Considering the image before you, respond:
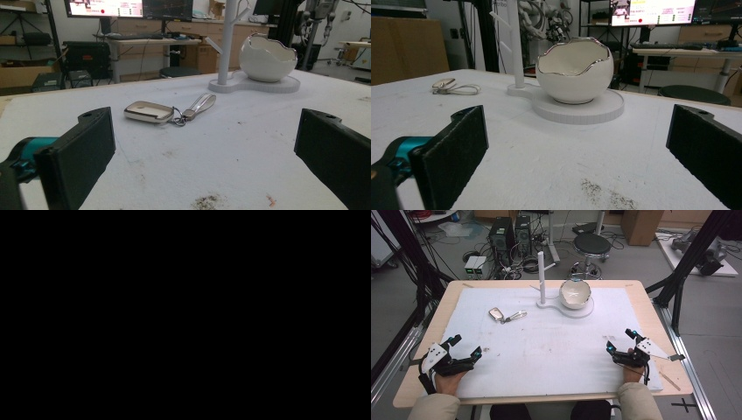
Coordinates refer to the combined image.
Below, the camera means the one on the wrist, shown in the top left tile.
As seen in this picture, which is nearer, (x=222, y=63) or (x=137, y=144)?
(x=137, y=144)

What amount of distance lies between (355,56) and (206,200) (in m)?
5.438

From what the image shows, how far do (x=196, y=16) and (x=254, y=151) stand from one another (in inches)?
108.10

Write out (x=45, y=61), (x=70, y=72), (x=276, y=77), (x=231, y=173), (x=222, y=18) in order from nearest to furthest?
(x=231, y=173)
(x=276, y=77)
(x=70, y=72)
(x=45, y=61)
(x=222, y=18)

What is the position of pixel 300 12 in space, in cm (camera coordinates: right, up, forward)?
(173.0, 139.0, 283.3)

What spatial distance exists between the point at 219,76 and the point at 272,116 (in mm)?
149

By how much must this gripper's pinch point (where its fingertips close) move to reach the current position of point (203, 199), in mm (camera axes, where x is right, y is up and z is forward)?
(5, -71, 43)

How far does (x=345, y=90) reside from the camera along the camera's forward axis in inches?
18.53

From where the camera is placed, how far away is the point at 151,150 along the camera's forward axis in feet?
0.707

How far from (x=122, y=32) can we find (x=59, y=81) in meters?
1.174

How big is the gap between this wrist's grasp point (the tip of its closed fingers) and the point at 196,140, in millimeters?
129

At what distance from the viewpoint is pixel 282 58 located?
471mm

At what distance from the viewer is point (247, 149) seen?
0.740 ft

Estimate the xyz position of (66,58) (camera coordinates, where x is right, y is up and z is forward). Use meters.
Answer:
(-1.384, 0.547, 2.199)

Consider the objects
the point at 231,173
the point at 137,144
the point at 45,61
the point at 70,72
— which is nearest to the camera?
the point at 231,173

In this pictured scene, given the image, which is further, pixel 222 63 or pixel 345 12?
pixel 345 12

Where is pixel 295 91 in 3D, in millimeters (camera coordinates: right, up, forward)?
(256, 32, 442)

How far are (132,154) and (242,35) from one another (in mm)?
3116

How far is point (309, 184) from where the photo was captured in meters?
0.179

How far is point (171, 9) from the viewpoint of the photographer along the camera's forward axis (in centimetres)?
181.3

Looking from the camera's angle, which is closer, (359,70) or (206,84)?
(206,84)

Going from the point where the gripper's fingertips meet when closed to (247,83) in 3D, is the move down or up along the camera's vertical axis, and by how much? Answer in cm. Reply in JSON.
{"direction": "up", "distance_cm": 5.7}

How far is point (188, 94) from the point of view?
38.9 cm

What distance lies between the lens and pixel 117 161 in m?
0.195

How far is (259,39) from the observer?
18.95 inches

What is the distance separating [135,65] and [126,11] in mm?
530

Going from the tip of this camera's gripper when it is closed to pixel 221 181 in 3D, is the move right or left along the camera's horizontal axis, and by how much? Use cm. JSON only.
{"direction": "right", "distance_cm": 2.4}
